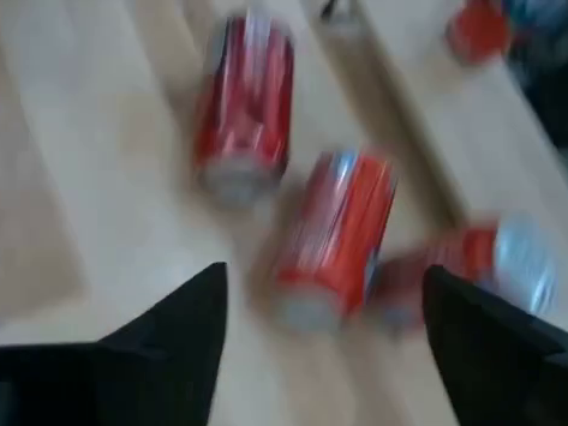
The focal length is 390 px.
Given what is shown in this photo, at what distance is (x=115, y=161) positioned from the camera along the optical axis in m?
0.252

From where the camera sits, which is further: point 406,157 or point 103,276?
point 406,157

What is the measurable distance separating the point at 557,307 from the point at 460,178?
0.147 metres

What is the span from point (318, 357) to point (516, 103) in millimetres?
398

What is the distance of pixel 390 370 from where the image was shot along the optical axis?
294 millimetres

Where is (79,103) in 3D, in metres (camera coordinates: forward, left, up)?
(0.254, 0.133, 0.071)

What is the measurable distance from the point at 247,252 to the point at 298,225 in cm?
4.9

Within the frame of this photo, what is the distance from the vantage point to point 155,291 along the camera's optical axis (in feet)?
0.774

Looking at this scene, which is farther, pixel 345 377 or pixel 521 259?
pixel 345 377

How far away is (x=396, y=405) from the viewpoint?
0.941ft

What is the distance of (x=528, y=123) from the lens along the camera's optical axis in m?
0.456

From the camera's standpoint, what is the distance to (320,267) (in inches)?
8.88

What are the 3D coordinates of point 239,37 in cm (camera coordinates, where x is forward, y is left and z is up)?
(26.0, 3.0, 11.8)

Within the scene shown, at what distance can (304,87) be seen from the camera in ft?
1.177

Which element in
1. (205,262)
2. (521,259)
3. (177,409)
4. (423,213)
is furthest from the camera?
(423,213)

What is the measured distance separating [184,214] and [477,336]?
21.5cm

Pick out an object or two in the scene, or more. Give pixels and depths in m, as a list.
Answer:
- red cans (332, 238): 0.236 m

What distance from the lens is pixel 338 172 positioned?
0.860 feet
